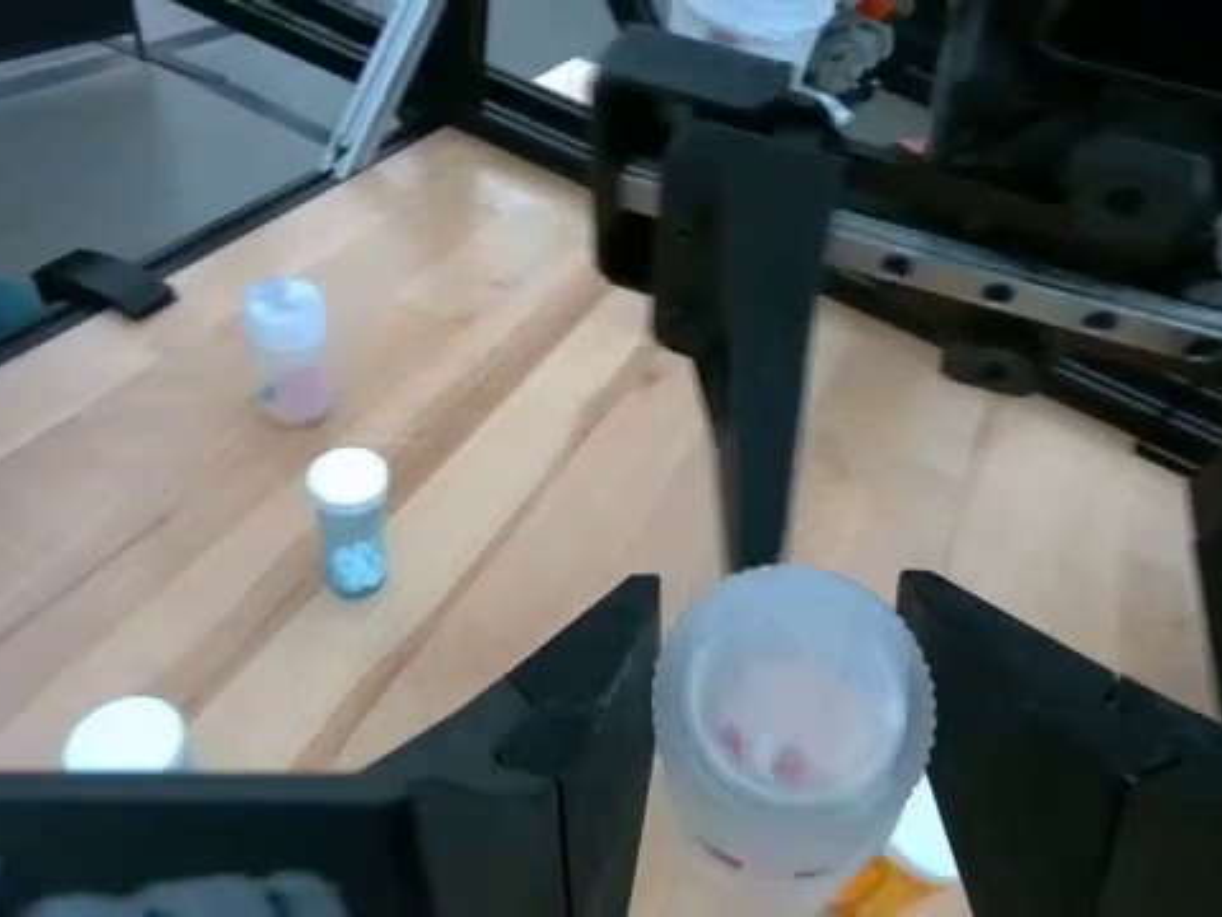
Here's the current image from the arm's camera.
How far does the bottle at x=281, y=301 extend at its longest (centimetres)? 6.4
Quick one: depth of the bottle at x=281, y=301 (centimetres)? 33.9
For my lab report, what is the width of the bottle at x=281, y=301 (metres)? 0.028
